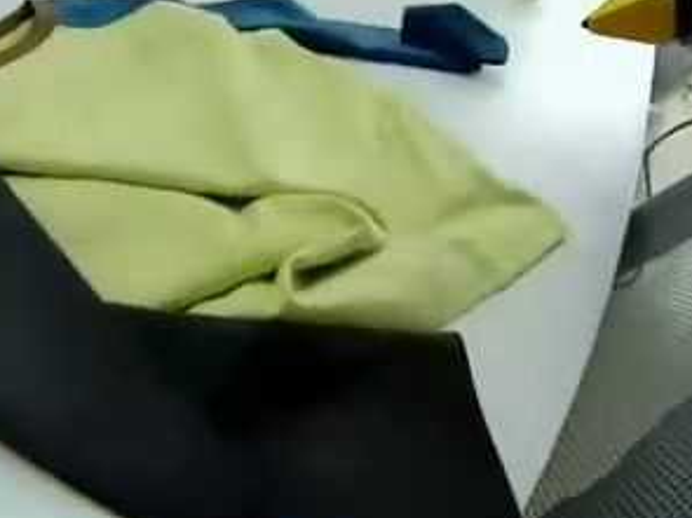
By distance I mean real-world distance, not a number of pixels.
Operator: How far does the spot at 80,439 sit from the spot at 491,289?
Robot: 17 cm
Operator: Farther one, the spot at 346,406 or the spot at 500,357?
Robot: the spot at 500,357
Operator: If you measured straight from the spot at 500,357 to the spot at 346,406 with a ruler, what would you get?
Robot: 7 cm
Operator: I want the one farther from the camera, the spot at 80,439 or the spot at 519,228.
Robot: the spot at 519,228
Operator: Compute the depth of the spot at 648,64 in camera coordinates.
Robot: 69 cm
Operator: Between the spot at 202,387 and the spot at 648,64, what's the distance?
Robot: 87 cm
Operator: how far away is the spot at 491,289 from the camera in this shot
Robot: 21 cm
Operator: Looking at this photo, what's the depth of the spot at 202,387?
Robot: 14 cm
